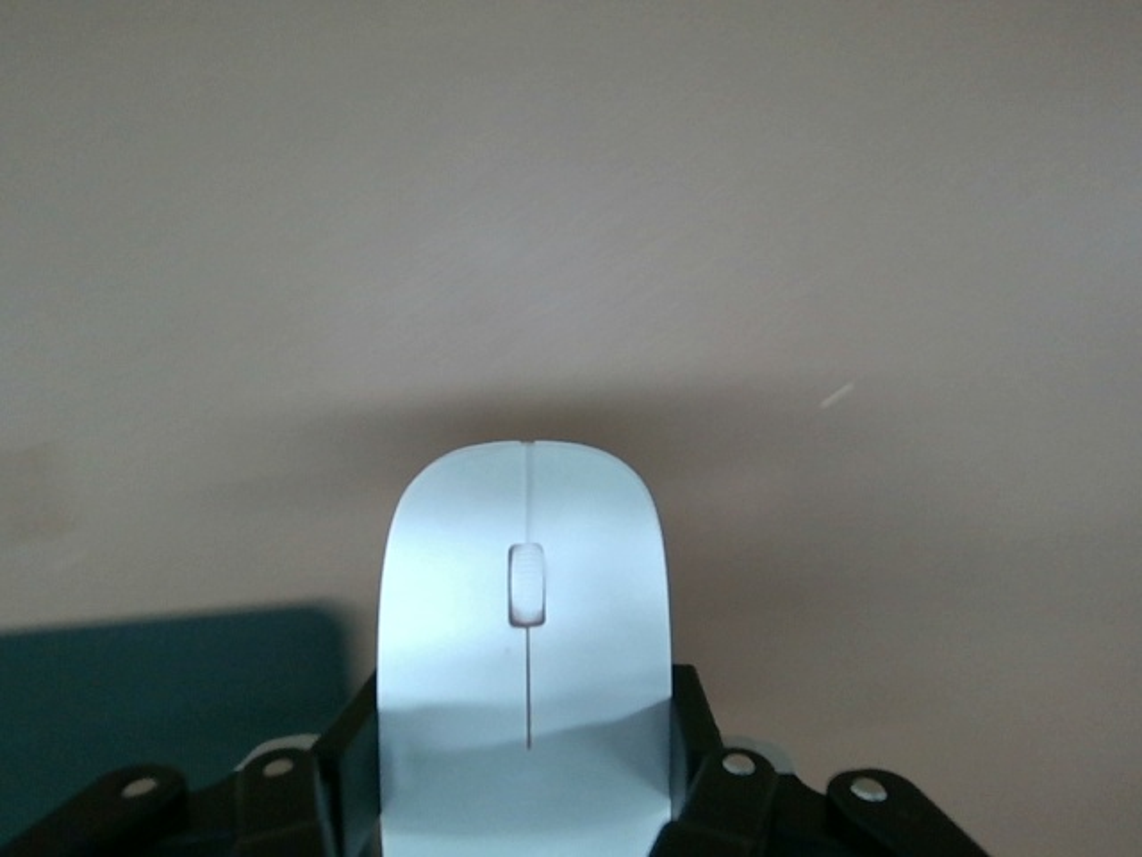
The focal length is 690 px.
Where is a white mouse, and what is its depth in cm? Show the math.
Location: (525, 624)
Edges: (379, 648), (668, 648)
Apparent size = 668 - 379 = 289 px
Actual size ≈ 5.9 cm
Distance from the camera = focal length × actual size / apparent size = 690 × 5.9 / 289 = 14.1 cm
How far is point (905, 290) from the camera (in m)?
0.228
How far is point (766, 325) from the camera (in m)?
0.226
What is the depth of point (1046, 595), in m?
0.245
